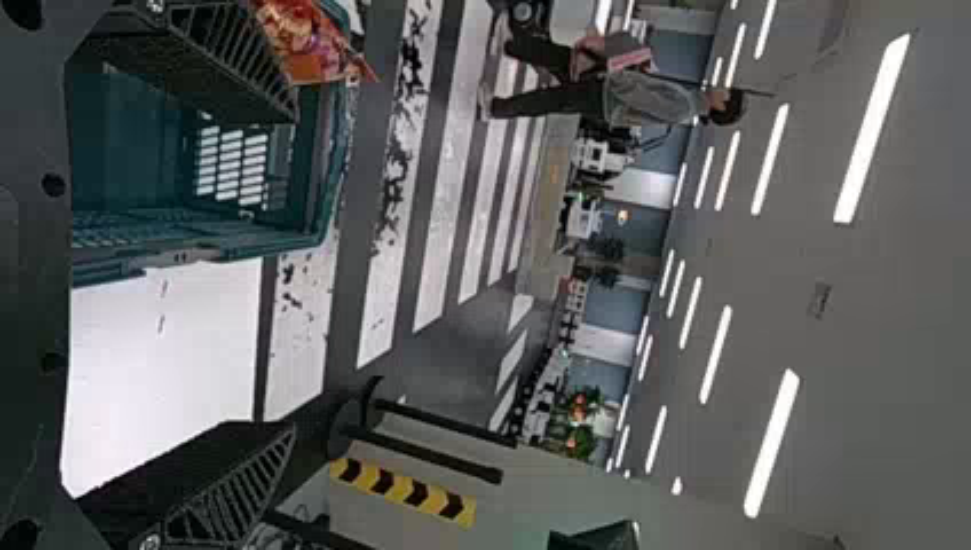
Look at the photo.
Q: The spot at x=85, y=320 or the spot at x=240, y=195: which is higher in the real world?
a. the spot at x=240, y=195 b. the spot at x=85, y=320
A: a
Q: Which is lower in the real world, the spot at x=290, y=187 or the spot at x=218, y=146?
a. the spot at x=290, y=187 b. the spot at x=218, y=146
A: b
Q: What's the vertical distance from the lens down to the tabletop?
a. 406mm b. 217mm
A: a
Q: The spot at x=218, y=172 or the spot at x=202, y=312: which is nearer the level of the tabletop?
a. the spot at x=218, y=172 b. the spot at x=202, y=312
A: b
